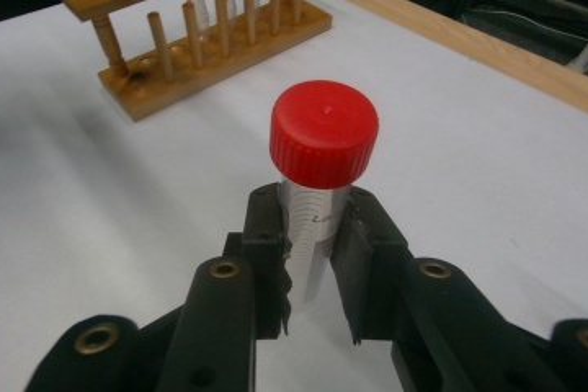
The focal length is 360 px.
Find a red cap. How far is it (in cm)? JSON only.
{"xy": [324, 134], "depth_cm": 6.5}
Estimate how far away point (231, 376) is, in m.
0.047
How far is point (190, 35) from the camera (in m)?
0.298
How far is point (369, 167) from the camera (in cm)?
27.3
